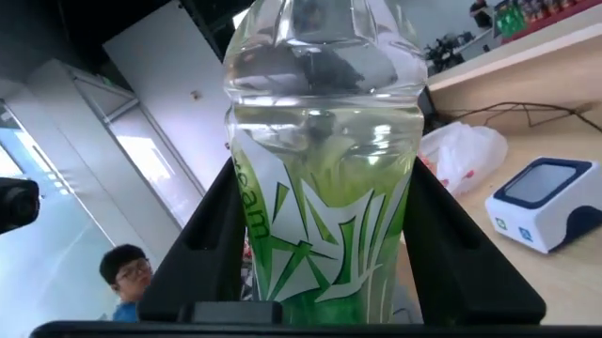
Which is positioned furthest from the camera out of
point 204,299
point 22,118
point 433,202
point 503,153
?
point 22,118

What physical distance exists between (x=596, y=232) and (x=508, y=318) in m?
0.419

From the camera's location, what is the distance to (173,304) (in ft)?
0.216

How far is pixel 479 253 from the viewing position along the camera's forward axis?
7.9 centimetres

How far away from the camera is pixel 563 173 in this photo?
37.6 centimetres

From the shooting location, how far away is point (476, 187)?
60.4 centimetres

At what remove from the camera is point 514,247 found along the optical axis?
40.9 centimetres

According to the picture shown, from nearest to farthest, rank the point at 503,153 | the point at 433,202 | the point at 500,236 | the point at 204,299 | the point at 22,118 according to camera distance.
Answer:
the point at 204,299 < the point at 433,202 < the point at 500,236 < the point at 503,153 < the point at 22,118

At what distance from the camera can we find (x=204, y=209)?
9.2cm

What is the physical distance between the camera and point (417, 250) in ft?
0.323

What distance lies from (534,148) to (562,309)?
0.396m

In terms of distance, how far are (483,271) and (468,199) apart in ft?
1.887

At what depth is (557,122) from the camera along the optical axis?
0.631 metres

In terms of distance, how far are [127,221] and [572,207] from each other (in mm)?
3245

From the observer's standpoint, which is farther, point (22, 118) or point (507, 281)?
point (22, 118)

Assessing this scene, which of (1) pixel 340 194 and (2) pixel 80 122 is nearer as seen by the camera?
(1) pixel 340 194

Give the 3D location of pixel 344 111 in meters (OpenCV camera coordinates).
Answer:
(0.012, -0.016, 0.083)

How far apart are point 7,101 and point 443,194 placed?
3.698 m

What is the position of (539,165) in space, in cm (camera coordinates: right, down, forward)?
(32.8, -0.7, 41.7)

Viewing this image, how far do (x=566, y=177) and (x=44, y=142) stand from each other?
11.592ft

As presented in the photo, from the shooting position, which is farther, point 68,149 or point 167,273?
point 68,149

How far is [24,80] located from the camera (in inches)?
102.03

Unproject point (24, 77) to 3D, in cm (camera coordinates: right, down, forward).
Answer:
(-236.1, -80.6, 259.9)
